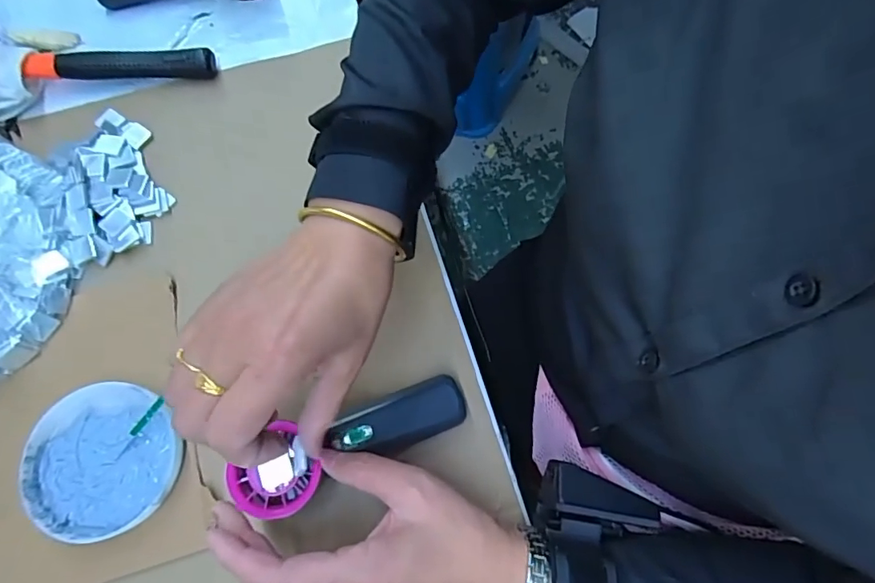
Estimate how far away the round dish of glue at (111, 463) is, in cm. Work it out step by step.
Edge pixels: (20, 462), (184, 462)
Actual span: about 11.4 cm
Span in pixels = 184 - 20 = 164 px
Focal length: about 500 px
Distance = focal length * actual span / span in pixels = 500 * 11.4 / 164 = 34.8 cm
